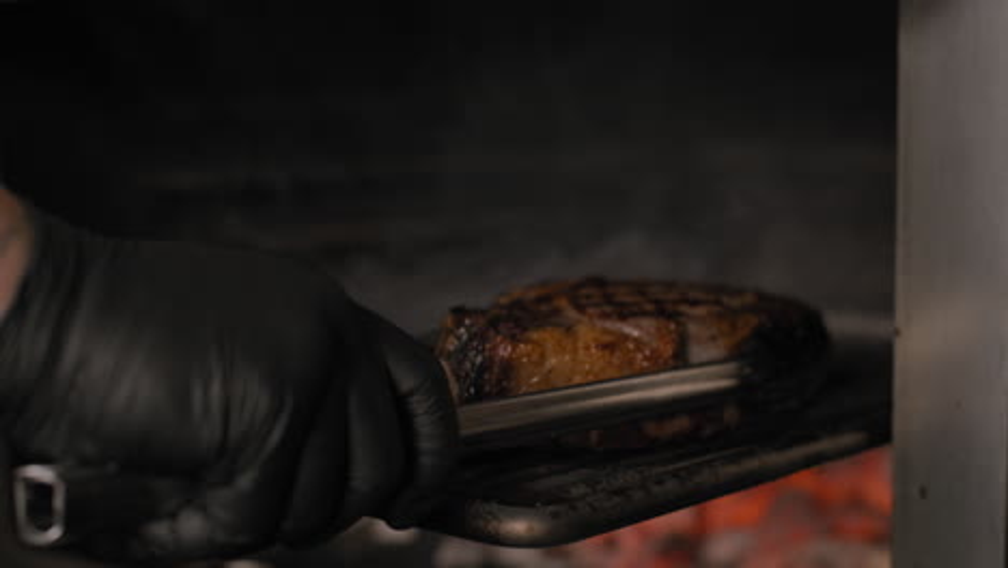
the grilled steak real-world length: 0.180 metres
